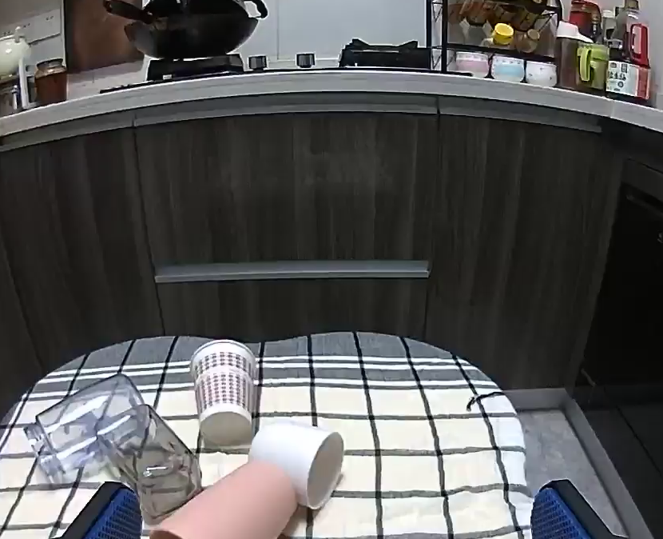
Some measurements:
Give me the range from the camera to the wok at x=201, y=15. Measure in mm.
976 millimetres
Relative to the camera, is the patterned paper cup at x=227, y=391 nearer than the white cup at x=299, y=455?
Nope
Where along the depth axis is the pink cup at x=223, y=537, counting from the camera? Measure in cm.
28.9 centimetres
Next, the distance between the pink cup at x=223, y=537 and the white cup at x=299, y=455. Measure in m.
0.098 metres
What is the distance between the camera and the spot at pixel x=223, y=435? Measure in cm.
45.4 centimetres
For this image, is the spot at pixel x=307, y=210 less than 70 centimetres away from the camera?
Nope
